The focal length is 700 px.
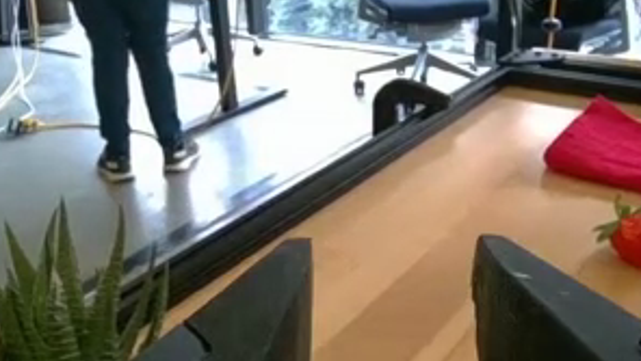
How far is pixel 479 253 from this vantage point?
0.352ft

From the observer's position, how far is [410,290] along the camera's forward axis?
1.478 feet

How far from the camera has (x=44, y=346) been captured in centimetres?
25.1

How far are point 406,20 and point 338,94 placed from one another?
64.0cm

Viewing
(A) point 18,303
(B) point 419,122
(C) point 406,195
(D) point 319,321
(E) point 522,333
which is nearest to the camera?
(E) point 522,333

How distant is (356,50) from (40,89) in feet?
5.682

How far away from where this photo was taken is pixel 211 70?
3.678 meters

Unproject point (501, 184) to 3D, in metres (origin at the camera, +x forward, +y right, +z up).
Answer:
(0.580, 0.150, -0.003)

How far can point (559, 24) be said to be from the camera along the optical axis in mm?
2388

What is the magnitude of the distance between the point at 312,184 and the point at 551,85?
0.364m

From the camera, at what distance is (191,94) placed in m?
3.496

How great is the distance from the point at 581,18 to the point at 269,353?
9.008 feet

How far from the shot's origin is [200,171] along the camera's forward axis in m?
2.681

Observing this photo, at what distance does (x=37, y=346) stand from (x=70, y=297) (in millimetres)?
20

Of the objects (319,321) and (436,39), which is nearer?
(319,321)

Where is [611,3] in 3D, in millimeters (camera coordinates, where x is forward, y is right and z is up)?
(2657, 1128, 688)

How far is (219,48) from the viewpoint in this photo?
124.94 inches

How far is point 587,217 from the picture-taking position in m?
0.522

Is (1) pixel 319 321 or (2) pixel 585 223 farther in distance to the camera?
(2) pixel 585 223

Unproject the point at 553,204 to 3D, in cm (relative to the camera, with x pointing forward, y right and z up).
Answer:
(54.3, 18.1, -1.8)

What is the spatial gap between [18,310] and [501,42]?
2265 millimetres

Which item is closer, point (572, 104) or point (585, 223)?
point (585, 223)

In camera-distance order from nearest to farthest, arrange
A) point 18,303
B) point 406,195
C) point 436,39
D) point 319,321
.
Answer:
point 18,303, point 319,321, point 406,195, point 436,39
